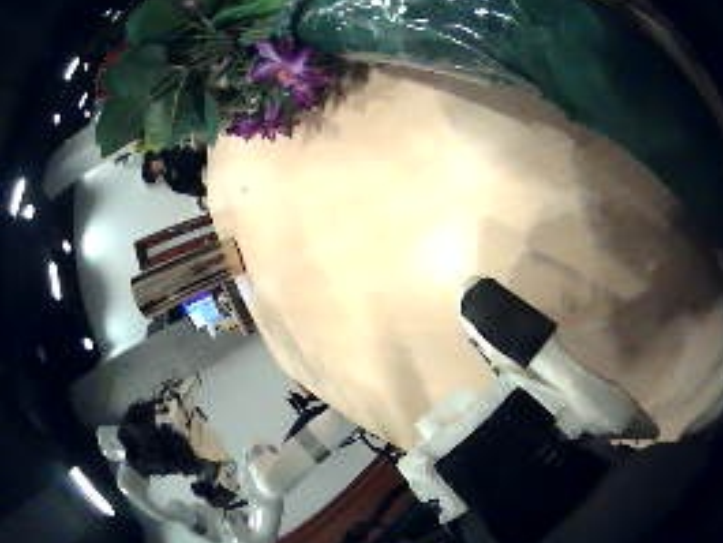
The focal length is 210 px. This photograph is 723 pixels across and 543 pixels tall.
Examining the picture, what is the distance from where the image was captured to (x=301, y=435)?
17.26 inches

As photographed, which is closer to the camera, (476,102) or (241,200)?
(476,102)

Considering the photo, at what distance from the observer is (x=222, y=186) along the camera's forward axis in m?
0.445

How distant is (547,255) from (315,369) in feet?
1.402

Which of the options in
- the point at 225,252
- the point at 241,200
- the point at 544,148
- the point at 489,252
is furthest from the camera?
the point at 225,252

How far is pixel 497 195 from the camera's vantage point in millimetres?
74

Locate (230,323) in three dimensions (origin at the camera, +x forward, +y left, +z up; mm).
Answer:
(1383, 964, -380)

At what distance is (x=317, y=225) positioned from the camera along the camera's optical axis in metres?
0.182

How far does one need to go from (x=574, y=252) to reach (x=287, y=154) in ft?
0.727

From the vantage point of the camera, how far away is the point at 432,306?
4.92 inches

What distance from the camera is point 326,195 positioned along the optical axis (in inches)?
6.21

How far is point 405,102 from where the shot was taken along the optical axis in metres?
0.084

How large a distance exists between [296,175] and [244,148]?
0.171m

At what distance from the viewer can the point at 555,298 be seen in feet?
0.226

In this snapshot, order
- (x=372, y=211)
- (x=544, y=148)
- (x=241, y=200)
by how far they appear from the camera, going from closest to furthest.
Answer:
(x=544, y=148) < (x=372, y=211) < (x=241, y=200)

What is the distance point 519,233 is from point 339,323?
19.5 cm

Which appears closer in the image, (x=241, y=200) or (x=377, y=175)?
(x=377, y=175)

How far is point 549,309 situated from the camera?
0.072m

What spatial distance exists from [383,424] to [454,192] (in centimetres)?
33.9

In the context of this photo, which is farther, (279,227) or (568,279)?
(279,227)

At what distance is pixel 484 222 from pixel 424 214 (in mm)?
32

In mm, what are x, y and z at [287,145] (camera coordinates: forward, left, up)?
(172, 71, 116)

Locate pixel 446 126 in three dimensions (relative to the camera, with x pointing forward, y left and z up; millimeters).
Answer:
(77, -37, 65)
